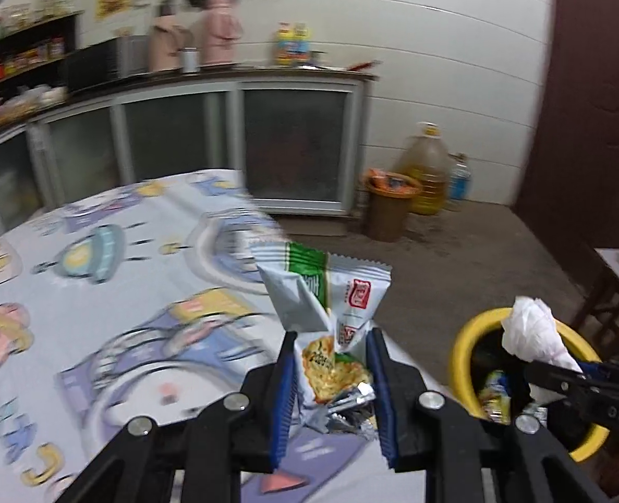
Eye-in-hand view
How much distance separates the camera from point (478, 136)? Point (478, 136) sits about 168.3 centimeters away.
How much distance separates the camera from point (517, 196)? Point (517, 196) sits about 182.9 centimeters away.
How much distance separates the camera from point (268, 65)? Point (268, 65) sits about 153.6 centimeters away.
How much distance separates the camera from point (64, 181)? Point (64, 181) sits about 136.7 centimeters away.
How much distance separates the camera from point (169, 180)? Point (169, 180) sits about 64.0 centimeters away.
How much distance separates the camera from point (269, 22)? Point (269, 22) sits about 139.4 centimeters away.
